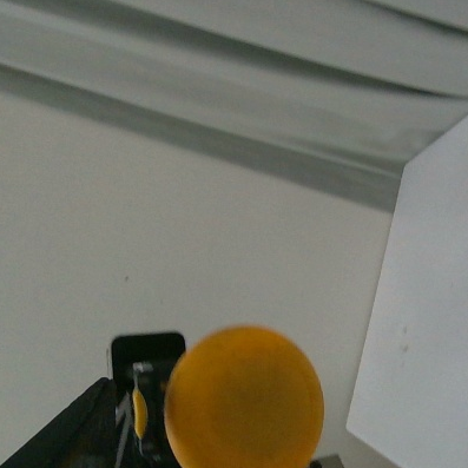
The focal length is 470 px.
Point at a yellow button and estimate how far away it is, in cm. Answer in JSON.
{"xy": [243, 416], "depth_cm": 10.8}
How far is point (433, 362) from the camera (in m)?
0.582
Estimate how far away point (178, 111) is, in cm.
78.8
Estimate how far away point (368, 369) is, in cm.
77.5
